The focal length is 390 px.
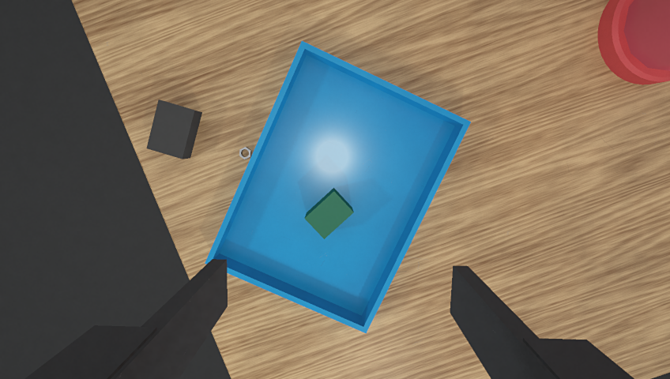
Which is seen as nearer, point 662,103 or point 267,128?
point 267,128

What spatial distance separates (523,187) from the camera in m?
0.349

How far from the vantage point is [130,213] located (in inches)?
49.20

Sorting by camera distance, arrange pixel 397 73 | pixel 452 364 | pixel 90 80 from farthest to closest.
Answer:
pixel 90 80 → pixel 452 364 → pixel 397 73

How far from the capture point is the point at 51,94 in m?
1.203

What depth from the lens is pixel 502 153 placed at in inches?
13.60

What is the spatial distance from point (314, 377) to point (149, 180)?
0.239 meters

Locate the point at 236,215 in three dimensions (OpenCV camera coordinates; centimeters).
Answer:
(-8.8, 2.4, 34.7)

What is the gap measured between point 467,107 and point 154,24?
279mm

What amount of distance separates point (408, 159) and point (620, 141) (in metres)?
0.191

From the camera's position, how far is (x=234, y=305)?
36.0 centimetres

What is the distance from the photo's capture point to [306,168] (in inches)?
13.47

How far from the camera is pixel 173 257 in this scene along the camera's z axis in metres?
1.268

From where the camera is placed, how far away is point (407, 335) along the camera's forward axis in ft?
1.197

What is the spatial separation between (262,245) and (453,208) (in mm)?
176

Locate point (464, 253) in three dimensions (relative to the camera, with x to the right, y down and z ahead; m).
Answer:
(0.120, 0.059, 0.356)

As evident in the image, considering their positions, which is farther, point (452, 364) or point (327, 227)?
point (452, 364)
